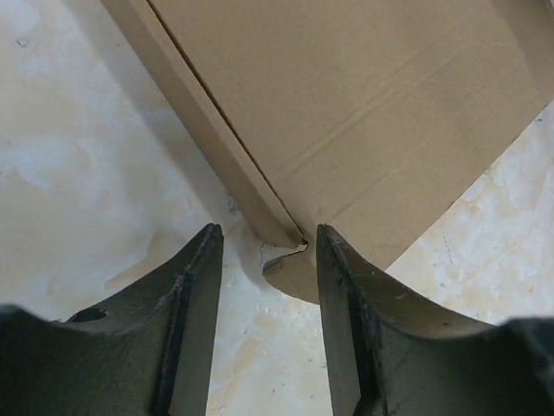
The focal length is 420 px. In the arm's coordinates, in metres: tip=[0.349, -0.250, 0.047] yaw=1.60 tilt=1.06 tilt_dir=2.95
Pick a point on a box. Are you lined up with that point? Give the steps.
Box: pixel (357, 66)
Spot straight below the gripper: (241, 238)
Error right in the image ≈ 0.037 m
Error up in the image ≈ 0.068 m
Image right, in the arm's axes = (cos(yaw), sin(yaw)) = (cos(1.60), sin(1.60)) = (-0.029, 1.000)
Image up, in the arm's axes = (-sin(yaw), cos(yaw)) = (-1.000, -0.029)
Move = error right × image right + error up × image up = 0.037 × (-0.029, 1.000) + 0.068 × (-1.000, -0.029) = (-0.069, 0.035) m
Target = tip + move = (0.349, -0.250) + (-0.069, 0.035) = (0.280, -0.215) m
Distance to move = √((-0.069)² + 0.035²) = 0.077 m
Lined up (within 0.02 m)? 0.077 ≥ 0.02, so no
